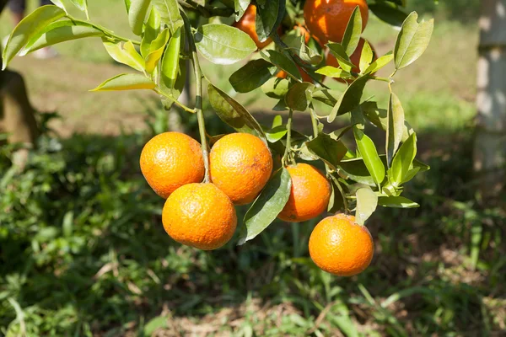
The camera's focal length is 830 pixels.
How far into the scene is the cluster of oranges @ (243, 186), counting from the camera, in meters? 0.765 meters
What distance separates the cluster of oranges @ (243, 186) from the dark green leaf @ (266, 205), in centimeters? 3.7 centimeters
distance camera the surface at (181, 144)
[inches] 30.2 inches
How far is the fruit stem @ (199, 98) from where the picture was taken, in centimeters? 77.5 centimeters
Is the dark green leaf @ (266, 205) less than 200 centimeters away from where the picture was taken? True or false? True
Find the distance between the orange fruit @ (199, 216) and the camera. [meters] 0.743 meters
